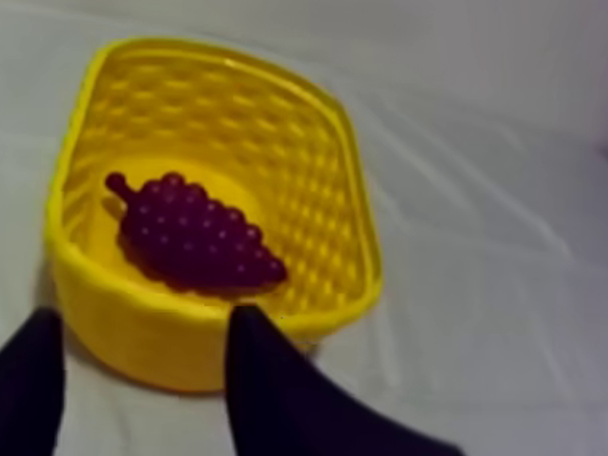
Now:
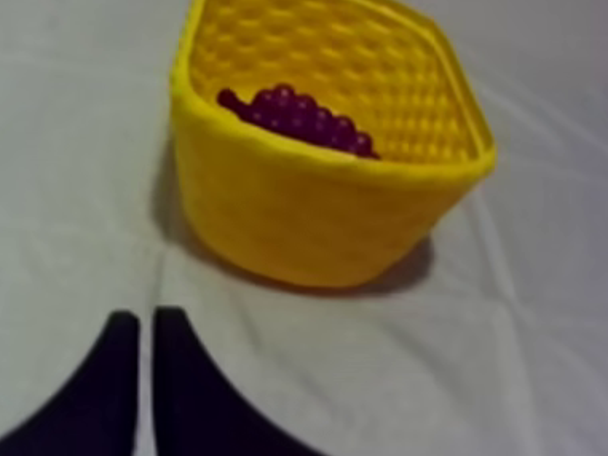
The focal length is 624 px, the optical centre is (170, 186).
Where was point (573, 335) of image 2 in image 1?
[455, 426]
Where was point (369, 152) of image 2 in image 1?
[258, 246]
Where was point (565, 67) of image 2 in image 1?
[485, 110]
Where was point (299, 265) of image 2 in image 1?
[175, 378]
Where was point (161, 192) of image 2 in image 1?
[46, 284]
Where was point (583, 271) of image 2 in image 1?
[475, 354]
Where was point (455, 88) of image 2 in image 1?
[352, 186]
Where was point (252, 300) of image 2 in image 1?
[130, 405]
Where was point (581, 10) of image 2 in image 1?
[507, 55]
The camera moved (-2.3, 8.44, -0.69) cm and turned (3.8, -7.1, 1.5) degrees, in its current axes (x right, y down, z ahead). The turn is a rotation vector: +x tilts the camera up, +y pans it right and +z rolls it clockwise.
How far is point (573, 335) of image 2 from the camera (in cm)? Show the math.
Same point in image 1: (455, 426)
Lens distortion: too large to triangulate
Estimated depth ~ 34.3 cm
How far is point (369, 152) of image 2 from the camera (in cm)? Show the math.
Same point in image 1: (258, 246)
Lens distortion: too large to triangulate
Estimated depth ~ 38.4 cm
